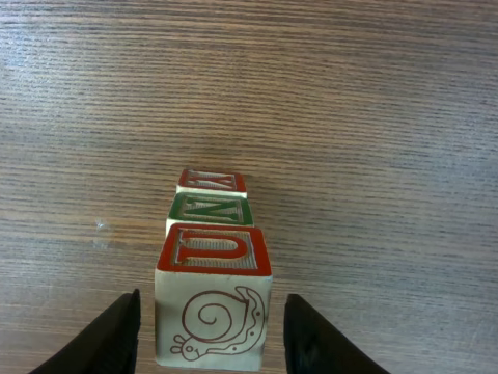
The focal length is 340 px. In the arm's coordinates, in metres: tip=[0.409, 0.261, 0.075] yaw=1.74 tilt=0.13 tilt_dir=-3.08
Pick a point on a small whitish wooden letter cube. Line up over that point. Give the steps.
Small whitish wooden letter cube: pixel (213, 273)
Where the gripper would land: (210, 309)
Offset right in the image ~ 0.001 m
Offset up in the image ~ 0.015 m
Image right, in the arm's axes = (cos(yaw), sin(yaw)) = (cos(1.74), sin(1.74)) = (-0.168, 0.986)
Image up, in the arm's axes = (-sin(yaw), cos(yaw)) = (-0.986, -0.168)
Move = offset right * image right + offset up * image up = 0.001 * (-0.168, 0.986) + 0.015 * (-0.986, -0.168) = (-0.015, -0.002) m
Target = tip + move = (0.409, 0.261) + (-0.015, -0.002) = (0.394, 0.259) m
Length of the move = sqrt((-0.015)**2 + (-0.002)**2) = 0.015 m
Lined up before moving (within 0.02 m)? 0.015 < 0.02, so yes
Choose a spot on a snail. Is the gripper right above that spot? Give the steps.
Snail: pixel (213, 306)
Where the gripper would land: (210, 309)
Offset right in the image ~ 0.000 m
Offset up in the image ~ 0.006 m
Image right, in the arm's axes = (cos(yaw), sin(yaw)) = (cos(1.74), sin(1.74)) = (-0.168, 0.986)
Image up, in the arm's axes = (-sin(yaw), cos(yaw)) = (-0.986, -0.168)
Move = offset right * image right + offset up * image up = 0.000 * (-0.168, 0.986) + 0.006 * (-0.986, -0.168) = (-0.006, -0.001) m
Target = tip + move = (0.409, 0.261) + (-0.006, -0.001) = (0.403, 0.260) m
Length of the move = sqrt((-0.006)**2 + (-0.001)**2) = 0.006 m
Lined up (within 0.02 m)? 0.006 < 0.02, so yes
